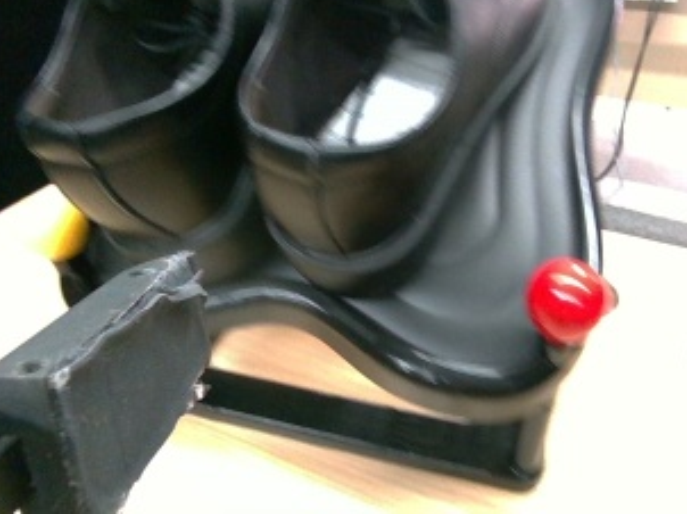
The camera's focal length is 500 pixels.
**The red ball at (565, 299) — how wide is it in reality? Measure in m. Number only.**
0.030

